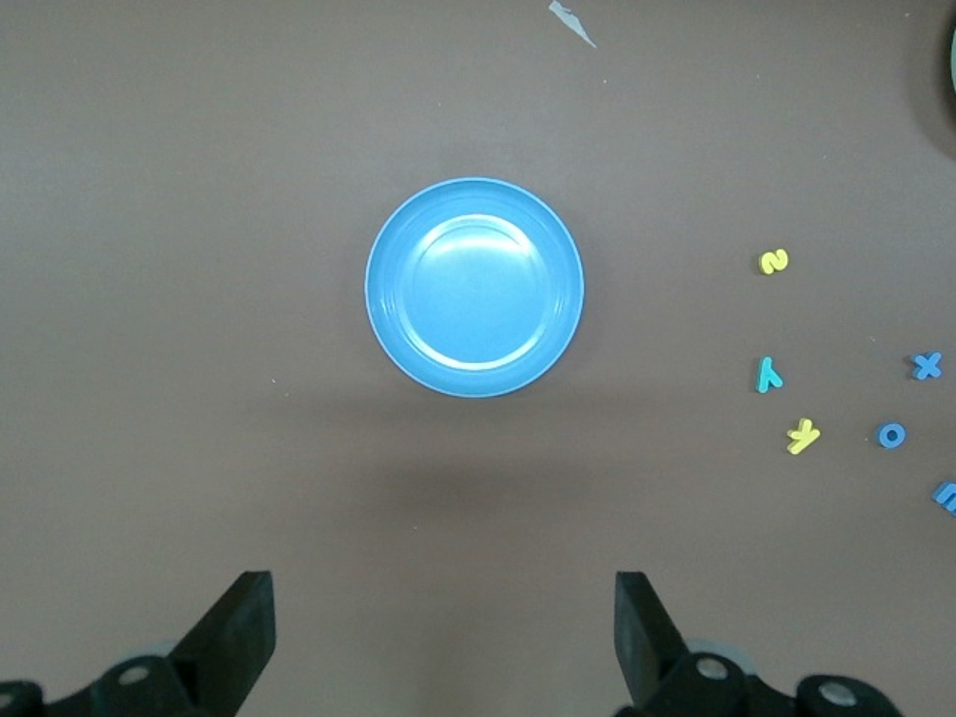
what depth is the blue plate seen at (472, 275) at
roughly 53.7 centimeters
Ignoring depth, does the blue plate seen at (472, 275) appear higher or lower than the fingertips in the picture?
higher
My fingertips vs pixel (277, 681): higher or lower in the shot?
higher
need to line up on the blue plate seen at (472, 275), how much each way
right: 0.1 centimeters, up: 11.2 centimeters
